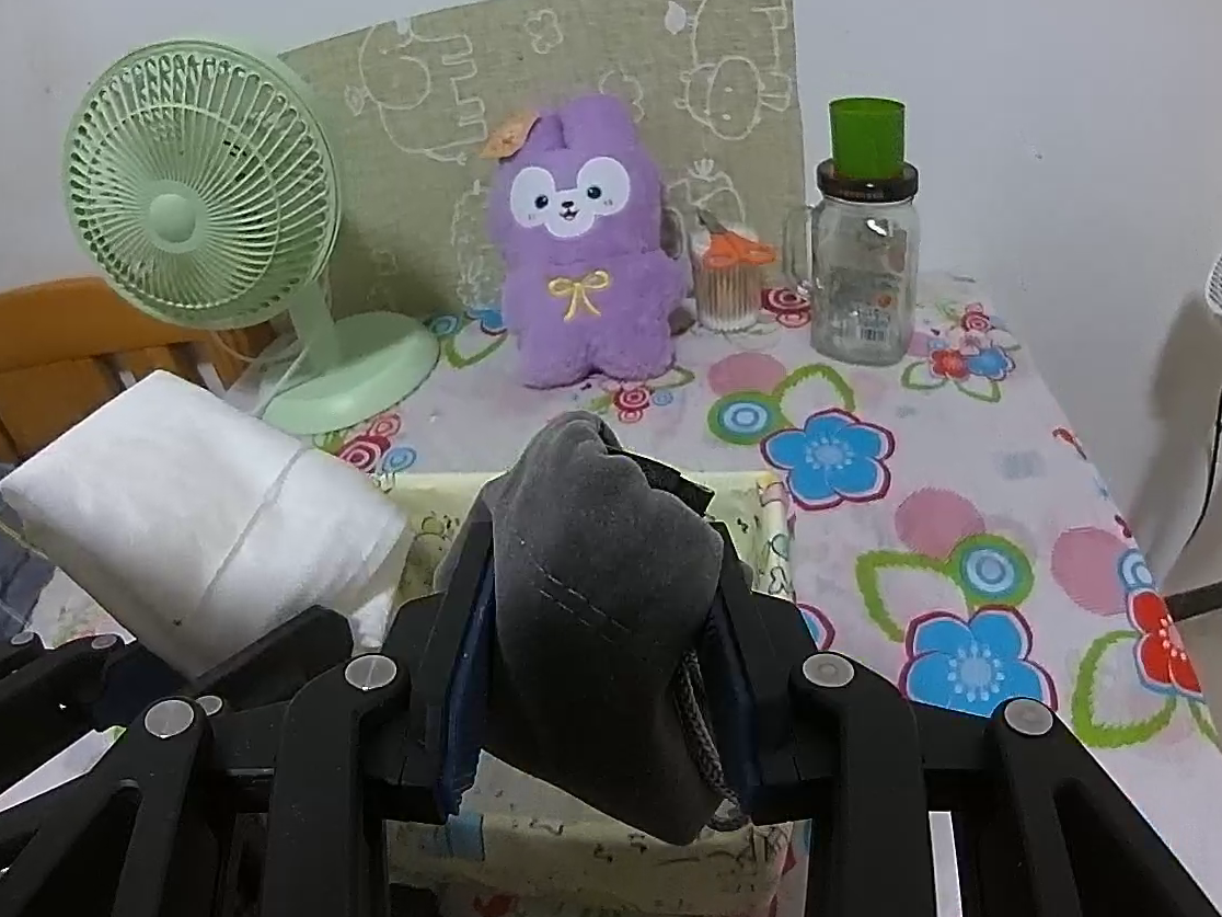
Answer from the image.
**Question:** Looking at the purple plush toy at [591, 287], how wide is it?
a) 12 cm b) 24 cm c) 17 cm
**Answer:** a) 12 cm

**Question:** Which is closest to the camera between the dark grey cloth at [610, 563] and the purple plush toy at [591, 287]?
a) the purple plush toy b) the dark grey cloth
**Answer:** b) the dark grey cloth

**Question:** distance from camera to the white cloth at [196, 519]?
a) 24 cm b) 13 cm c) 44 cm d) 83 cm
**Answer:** b) 13 cm

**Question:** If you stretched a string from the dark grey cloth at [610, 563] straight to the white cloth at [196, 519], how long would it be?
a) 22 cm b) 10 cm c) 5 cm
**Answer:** b) 10 cm

